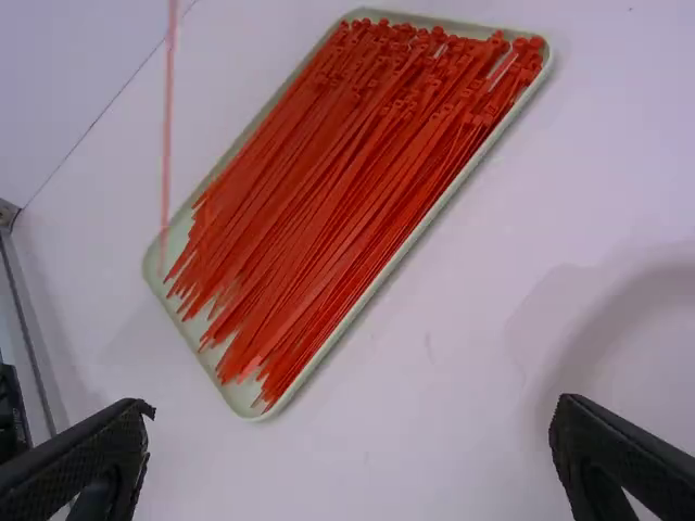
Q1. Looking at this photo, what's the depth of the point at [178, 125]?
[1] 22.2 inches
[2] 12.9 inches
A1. 1

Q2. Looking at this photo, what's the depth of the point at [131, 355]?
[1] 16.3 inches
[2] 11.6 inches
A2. 1

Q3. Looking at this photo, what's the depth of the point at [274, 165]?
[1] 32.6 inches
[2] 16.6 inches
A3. 2

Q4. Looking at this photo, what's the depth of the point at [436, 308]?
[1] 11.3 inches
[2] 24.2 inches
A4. 1

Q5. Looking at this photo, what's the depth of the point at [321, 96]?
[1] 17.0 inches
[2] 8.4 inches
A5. 1

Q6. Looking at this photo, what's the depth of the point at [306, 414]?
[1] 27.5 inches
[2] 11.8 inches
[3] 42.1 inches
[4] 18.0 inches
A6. 2

